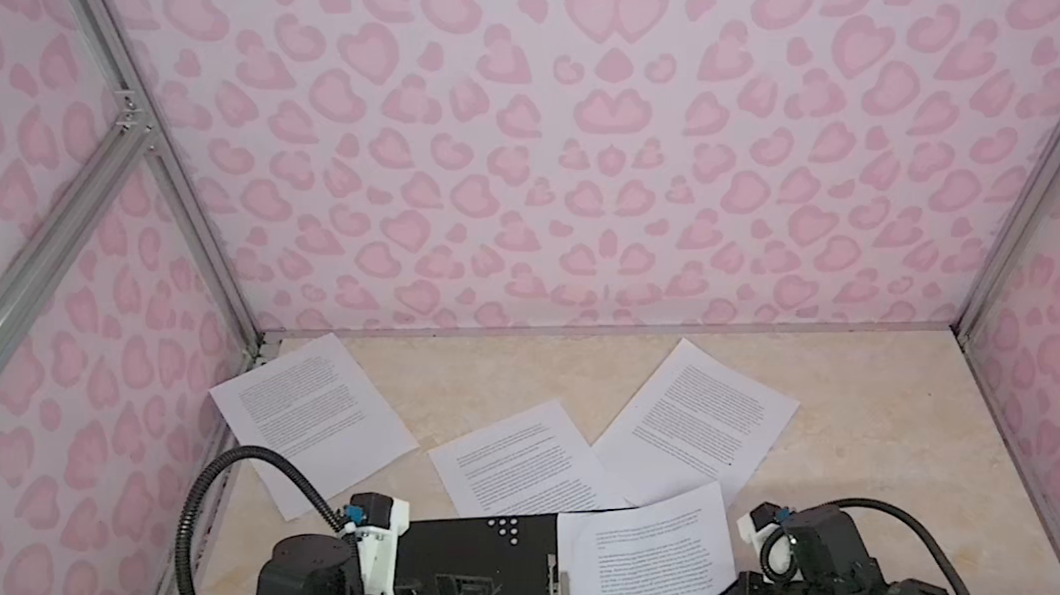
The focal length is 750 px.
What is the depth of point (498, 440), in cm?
109.5
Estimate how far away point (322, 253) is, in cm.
115.1
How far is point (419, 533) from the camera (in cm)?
100.0
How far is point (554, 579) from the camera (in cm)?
94.2
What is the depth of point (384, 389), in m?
1.164
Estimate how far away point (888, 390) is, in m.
1.163
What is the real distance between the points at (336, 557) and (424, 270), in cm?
69.0
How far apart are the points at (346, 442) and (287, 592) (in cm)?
59.1
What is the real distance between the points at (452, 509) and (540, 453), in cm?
14.9
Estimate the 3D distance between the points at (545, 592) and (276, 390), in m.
0.546
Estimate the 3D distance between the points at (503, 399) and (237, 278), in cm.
46.6
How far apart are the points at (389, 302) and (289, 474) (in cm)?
65.1
